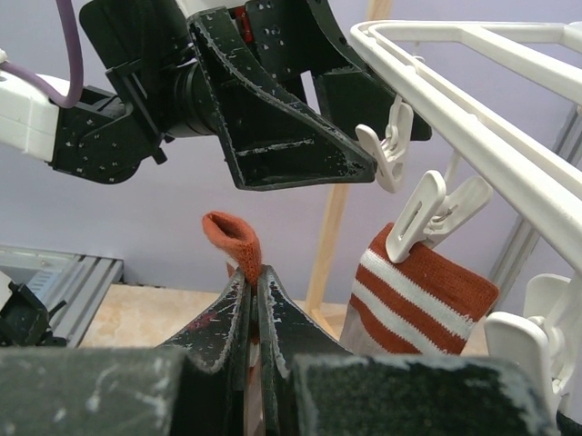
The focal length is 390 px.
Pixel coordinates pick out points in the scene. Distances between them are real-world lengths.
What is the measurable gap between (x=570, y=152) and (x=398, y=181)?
1.895 ft

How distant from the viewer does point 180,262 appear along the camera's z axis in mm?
745

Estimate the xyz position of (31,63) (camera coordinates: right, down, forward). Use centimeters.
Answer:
(-38.4, -22.9, 55.5)

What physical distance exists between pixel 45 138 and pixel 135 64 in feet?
0.307

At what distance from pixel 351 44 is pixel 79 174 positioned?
0.222 meters

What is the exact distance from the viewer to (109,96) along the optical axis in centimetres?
30.1

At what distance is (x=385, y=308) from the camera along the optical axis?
0.191 metres

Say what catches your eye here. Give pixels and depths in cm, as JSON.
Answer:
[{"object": "rust-orange-cuffed knitted sock", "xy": [233, 233], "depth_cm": 14.2}]

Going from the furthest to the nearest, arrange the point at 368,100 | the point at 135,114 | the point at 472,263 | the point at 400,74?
the point at 472,263, the point at 135,114, the point at 368,100, the point at 400,74

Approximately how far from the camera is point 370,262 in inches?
7.74

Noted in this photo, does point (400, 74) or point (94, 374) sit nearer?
point (94, 374)

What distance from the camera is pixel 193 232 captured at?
0.714m

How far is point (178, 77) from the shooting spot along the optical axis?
0.265 metres

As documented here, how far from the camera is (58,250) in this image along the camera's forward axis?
0.715 m

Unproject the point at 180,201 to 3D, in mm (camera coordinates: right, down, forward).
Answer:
(-195, -30, 683)

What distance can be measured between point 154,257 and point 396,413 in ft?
2.483

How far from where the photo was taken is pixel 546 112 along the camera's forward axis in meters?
0.647

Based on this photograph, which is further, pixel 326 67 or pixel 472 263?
pixel 472 263
